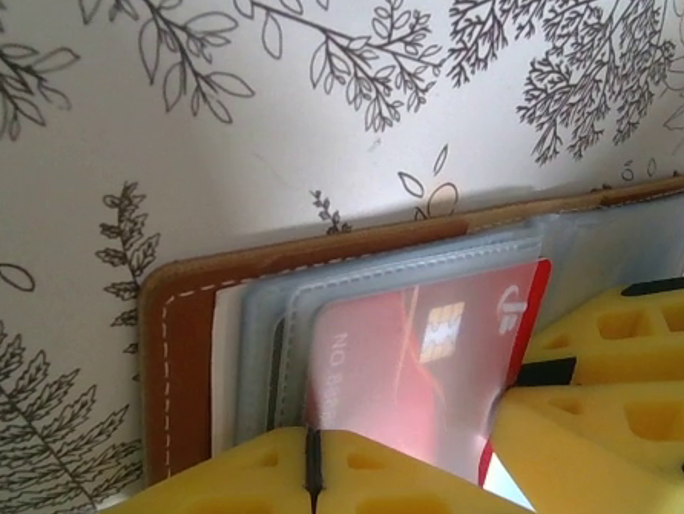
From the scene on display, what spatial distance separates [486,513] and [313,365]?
0.034 m

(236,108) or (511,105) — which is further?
(511,105)

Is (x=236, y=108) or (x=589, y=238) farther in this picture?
(x=589, y=238)

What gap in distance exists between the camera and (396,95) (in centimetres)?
8.7

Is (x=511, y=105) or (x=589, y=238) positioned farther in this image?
(x=589, y=238)

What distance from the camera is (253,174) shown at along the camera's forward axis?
7.8 cm

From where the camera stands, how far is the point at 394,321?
99 mm

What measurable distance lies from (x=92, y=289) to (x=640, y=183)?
129 mm

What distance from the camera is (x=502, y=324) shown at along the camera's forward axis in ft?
0.379

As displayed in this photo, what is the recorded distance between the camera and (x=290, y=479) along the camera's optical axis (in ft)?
0.244

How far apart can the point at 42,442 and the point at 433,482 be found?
0.050 metres

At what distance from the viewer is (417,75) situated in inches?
3.46

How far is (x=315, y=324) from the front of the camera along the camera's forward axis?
8.9 centimetres

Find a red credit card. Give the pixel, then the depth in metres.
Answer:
(404,362), 0.104 metres

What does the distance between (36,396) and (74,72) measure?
4.0 centimetres

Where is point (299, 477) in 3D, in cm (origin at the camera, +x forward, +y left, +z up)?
(7.4, 0.5, -2.7)

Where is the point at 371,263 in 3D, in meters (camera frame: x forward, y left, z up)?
(0.093, -0.004, -0.001)

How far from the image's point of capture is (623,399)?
0.113m
